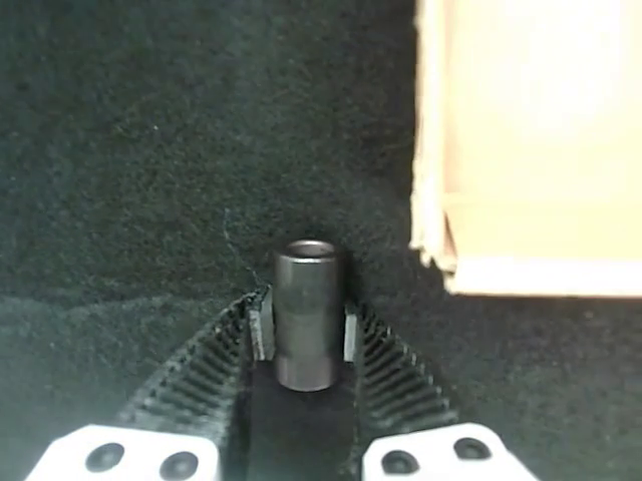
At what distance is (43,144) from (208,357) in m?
0.086

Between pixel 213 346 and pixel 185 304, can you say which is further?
pixel 185 304

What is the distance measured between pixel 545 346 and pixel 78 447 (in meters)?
0.119

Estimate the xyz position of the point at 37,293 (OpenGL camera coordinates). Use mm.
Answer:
(-94, -20, -154)

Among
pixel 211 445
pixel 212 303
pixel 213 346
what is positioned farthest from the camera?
pixel 212 303

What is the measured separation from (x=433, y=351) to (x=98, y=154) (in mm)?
116

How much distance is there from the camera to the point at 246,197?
131mm

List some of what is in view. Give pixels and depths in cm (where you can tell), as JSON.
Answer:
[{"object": "dark sleeve", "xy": [305, 313], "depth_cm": 11.8}, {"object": "cardboard box", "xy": [522, 270]}]

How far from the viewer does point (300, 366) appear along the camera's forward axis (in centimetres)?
12.3

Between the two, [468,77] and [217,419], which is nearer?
[217,419]

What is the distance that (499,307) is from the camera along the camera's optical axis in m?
0.130

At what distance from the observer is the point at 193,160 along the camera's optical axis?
13.2 centimetres

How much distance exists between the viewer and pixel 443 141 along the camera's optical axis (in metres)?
0.118

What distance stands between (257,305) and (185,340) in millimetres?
41

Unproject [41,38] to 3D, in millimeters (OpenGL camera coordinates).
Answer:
(-77, 54, -127)

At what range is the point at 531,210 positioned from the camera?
0.121m

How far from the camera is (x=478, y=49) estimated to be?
11.2 centimetres

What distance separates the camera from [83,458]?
72 mm
